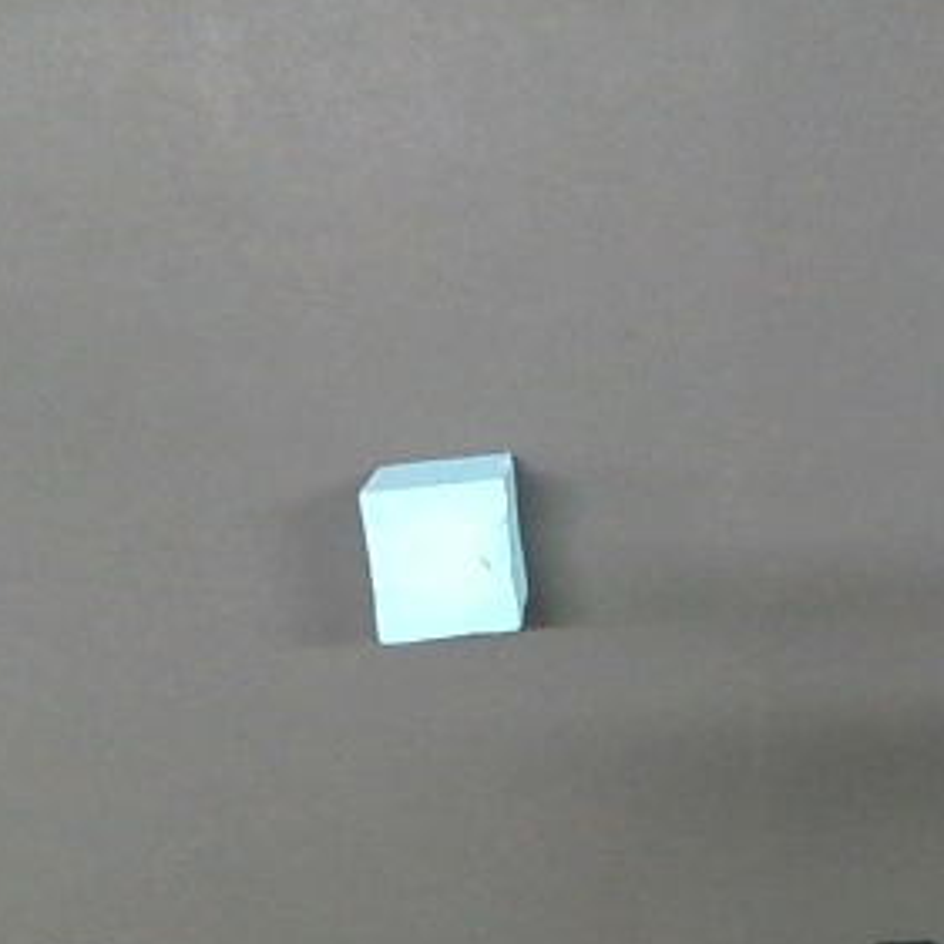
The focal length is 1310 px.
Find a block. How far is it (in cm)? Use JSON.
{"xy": [441, 522], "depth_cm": 51.0}
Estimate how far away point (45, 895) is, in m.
0.607
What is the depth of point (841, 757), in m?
0.590
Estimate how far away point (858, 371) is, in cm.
55.3
